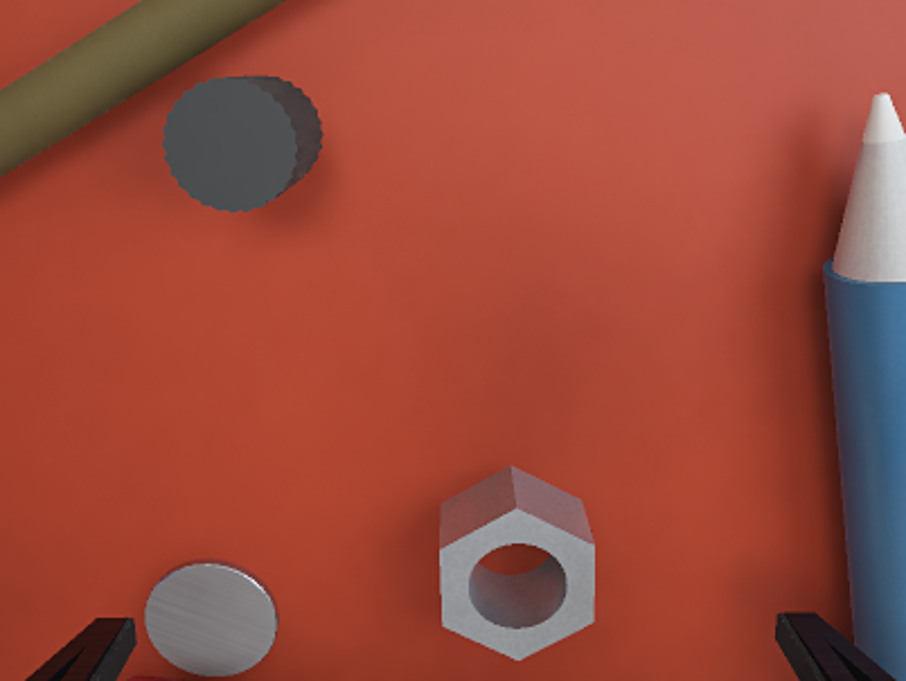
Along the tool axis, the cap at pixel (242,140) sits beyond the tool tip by 0.6cm.
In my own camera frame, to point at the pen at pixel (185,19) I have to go up.
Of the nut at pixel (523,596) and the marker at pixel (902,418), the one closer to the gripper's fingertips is the nut.
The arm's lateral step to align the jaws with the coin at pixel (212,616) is 4.5cm left.
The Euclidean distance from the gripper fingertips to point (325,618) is 4.4cm.
